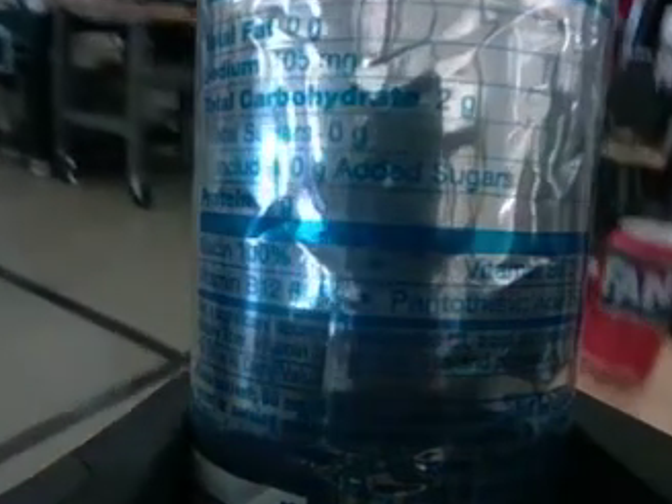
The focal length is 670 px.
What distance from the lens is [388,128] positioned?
0.064 m

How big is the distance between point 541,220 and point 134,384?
6.503 ft

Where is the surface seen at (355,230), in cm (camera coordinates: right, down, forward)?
(0.2, -0.2, 6.6)

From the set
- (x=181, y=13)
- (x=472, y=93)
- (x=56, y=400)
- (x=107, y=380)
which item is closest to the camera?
(x=472, y=93)

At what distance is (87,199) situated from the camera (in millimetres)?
3495

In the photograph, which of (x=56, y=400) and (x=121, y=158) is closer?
(x=56, y=400)

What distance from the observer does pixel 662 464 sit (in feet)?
0.242

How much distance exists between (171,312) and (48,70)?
1.660 meters

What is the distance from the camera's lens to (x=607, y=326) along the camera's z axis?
52.8 centimetres

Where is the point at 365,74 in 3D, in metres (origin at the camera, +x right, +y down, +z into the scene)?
(0.003, -0.016, 0.063)

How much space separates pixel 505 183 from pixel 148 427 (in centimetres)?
4.9

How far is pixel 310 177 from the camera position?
67 mm

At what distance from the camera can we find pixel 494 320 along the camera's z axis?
0.066 meters

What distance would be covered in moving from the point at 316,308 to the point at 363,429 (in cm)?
1.3

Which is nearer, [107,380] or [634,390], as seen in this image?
[634,390]

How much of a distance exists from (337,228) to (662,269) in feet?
1.634

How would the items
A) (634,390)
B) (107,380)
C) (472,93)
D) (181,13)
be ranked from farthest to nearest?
(181,13) > (107,380) > (634,390) > (472,93)

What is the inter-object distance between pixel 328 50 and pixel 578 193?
1.17 inches

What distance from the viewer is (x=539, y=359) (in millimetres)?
69

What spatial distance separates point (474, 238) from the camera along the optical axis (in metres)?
0.065

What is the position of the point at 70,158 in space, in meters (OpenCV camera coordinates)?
(-1.396, -0.488, 3.475)

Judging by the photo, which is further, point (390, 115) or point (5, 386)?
point (5, 386)

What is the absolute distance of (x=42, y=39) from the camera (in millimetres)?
3247
